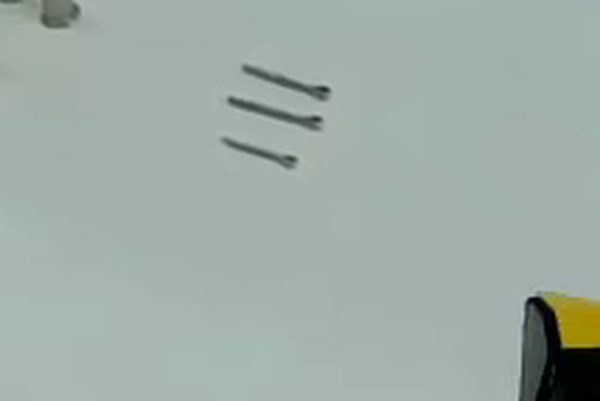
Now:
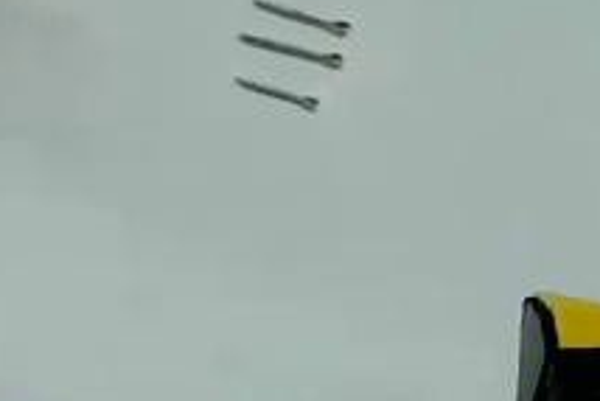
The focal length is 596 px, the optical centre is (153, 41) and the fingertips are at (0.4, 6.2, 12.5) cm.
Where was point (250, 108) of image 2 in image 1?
[236, 166]
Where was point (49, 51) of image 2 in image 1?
[51, 108]
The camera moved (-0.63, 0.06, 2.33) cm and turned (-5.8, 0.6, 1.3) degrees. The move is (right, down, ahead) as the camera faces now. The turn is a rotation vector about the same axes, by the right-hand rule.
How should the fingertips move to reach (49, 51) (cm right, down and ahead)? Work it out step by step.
Match in image 1: (51, 108)
Lens distortion: small
With the camera's turn undone = (51, 108) rotated by (5.8, -0.6, -1.3) degrees = (46, 50)
Shift in x = 46 - 49 = -3 px, too small to triangulate
Depth by eye ~ 30.0 cm
Right of the camera = (x - centre x) * depth / focal length = (49 - 153) * 30.0 / 596 = -5.2 cm
Down from the camera = (y - centre y) * depth / focal length = (51 - 41) * 30.0 / 596 = 0.5 cm
From the fingertips = (right, down, depth) - fingertips = (-5.2, 0.5, 30.0) - (0.4, 6.2, 12.5) = (-5.6, -5.7, 17.5) cm
Would closing now pinch that exact spot? no
